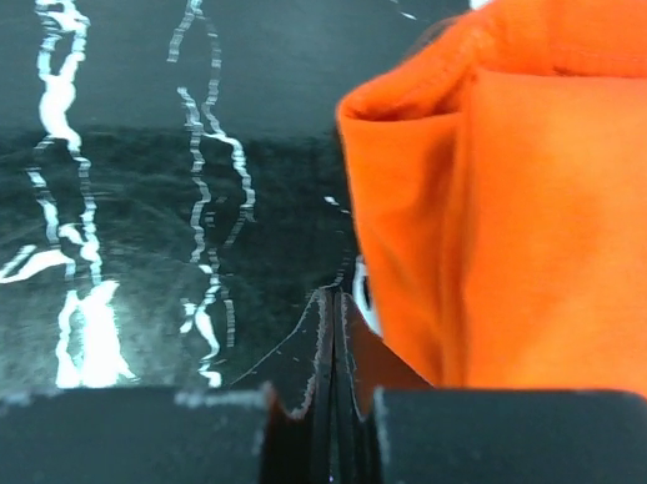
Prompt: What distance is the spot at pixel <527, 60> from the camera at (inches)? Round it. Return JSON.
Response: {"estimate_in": 6}

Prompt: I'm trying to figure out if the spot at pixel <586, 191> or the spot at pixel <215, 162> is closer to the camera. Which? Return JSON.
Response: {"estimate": "spot at pixel <586, 191>"}

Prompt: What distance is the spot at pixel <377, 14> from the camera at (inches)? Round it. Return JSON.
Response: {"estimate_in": 6}

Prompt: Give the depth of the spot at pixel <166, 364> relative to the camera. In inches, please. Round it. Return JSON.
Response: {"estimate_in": 6}

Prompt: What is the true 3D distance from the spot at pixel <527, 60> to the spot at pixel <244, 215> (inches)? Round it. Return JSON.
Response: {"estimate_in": 4}

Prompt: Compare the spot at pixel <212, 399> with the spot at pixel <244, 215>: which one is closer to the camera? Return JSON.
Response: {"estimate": "spot at pixel <212, 399>"}

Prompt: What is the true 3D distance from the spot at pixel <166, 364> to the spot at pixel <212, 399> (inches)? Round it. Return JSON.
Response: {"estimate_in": 5}

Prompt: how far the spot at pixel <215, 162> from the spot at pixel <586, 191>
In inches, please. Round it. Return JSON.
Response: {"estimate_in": 4}

